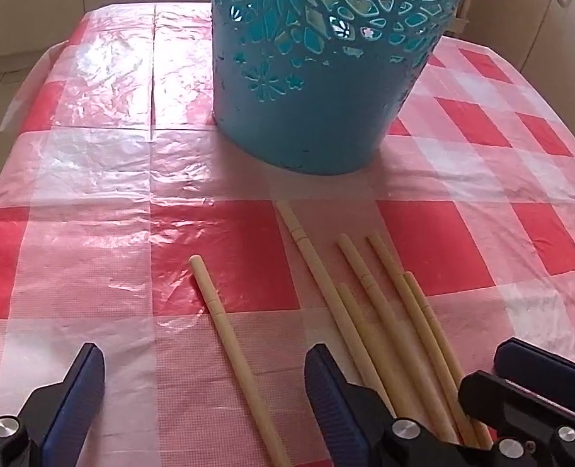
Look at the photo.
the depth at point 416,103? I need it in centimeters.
27.6 centimeters.
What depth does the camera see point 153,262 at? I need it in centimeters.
14.3 centimeters.
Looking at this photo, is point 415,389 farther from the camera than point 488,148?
No.
